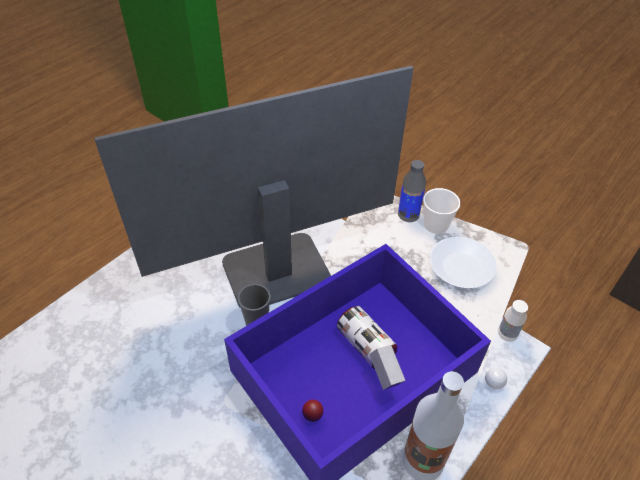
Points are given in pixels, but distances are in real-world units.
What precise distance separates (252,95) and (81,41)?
1250 millimetres

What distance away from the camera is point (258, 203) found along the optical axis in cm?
118.2

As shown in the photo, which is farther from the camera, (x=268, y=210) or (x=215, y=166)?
(x=268, y=210)

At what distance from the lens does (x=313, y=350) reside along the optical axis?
4.031 feet

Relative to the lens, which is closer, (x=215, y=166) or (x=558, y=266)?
(x=215, y=166)

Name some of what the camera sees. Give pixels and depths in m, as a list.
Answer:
- cup (440, 205): 1.465 m

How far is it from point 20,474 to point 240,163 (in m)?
0.679

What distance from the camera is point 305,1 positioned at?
13.587 ft

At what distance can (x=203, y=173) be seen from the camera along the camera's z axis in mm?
1072

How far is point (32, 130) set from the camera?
10.394 ft

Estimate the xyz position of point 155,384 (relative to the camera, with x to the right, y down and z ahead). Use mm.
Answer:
(-325, 286, 1177)

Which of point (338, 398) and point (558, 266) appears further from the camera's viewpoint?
point (558, 266)

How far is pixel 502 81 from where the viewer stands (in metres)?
3.533

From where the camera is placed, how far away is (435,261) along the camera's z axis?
137.4 cm

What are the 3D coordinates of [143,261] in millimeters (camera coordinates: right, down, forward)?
(-348, 42, 1173)

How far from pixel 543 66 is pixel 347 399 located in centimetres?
313.1

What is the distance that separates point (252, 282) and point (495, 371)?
547 mm

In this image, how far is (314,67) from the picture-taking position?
11.817 ft
